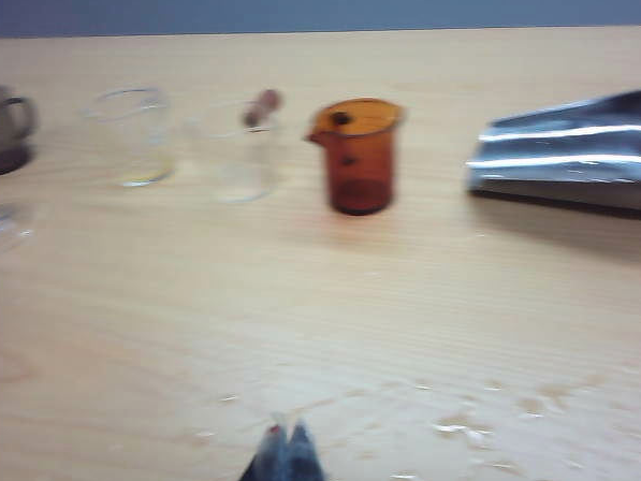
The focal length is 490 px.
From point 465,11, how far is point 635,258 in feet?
1.514

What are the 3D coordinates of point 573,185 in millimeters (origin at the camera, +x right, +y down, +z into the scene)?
(154, -34, 294)

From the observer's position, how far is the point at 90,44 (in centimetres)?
75.8

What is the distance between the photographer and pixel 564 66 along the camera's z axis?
49.4 cm

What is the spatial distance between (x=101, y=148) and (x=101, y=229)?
139 millimetres

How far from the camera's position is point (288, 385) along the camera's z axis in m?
0.233

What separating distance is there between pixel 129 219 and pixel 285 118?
18.4 cm

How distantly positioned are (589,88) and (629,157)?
0.180 metres

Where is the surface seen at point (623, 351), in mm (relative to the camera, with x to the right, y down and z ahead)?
(142, 52, 225)

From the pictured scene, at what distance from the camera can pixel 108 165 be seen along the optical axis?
433 millimetres

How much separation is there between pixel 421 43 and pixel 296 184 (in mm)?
328

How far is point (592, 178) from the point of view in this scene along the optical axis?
290mm

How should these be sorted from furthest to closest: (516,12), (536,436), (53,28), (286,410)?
(53,28), (516,12), (286,410), (536,436)

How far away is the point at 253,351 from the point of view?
25.1 cm

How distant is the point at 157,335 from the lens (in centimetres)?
26.8

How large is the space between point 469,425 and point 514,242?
12.9 centimetres

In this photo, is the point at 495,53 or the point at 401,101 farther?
the point at 495,53

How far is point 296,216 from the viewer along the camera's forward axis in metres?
0.342

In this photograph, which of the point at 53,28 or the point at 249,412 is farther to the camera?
the point at 53,28

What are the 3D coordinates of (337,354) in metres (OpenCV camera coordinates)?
(0.009, 0.057, 0.243)

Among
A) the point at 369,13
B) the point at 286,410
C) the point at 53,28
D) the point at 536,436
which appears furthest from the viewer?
the point at 53,28

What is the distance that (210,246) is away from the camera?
326mm

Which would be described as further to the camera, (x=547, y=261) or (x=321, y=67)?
(x=321, y=67)
